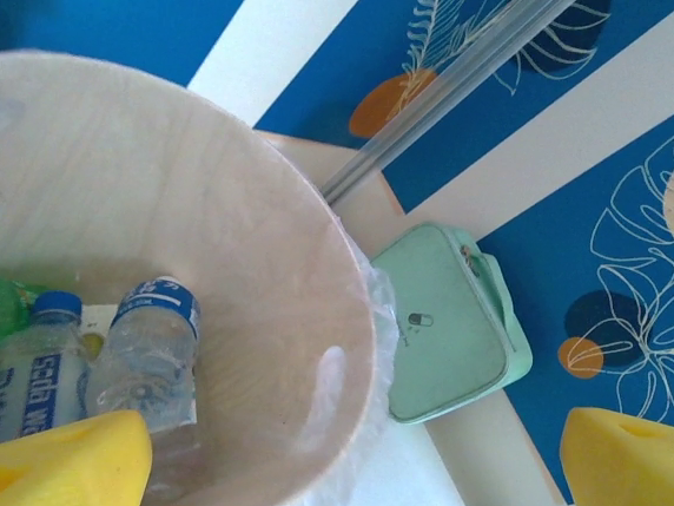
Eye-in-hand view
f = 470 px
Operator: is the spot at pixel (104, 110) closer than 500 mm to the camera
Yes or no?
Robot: Yes.
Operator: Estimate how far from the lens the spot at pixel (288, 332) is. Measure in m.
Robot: 0.362
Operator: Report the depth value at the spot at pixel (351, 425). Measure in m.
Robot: 0.251
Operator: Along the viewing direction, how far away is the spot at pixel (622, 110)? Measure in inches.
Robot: 24.3
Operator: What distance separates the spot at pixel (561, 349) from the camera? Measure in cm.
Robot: 67.9
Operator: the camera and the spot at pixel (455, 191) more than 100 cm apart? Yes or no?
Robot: No.
